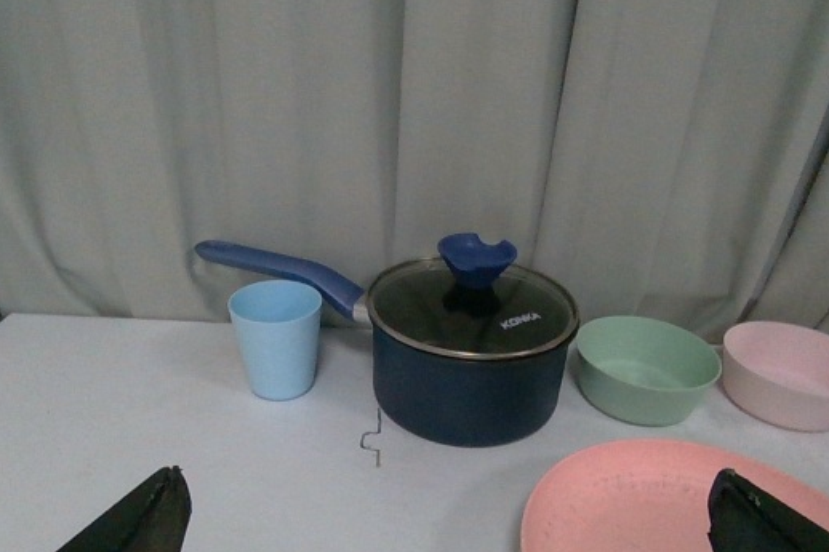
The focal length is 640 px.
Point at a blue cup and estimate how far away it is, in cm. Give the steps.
Location: (287, 370)
Opposite edges: (275, 280), (275, 399)
Apparent span = 399 − 280 = 119 px
Real span ≈ 10.2 cm
Depth = focal length × real span / apparent span = 640 × 10.2 / 119 = 54.9 cm
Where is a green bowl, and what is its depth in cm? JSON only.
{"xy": [645, 370], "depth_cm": 59.3}
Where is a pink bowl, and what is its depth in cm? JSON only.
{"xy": [781, 357], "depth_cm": 59.5}
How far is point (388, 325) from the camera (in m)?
0.486
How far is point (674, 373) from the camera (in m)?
0.576
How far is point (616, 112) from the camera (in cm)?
49.4
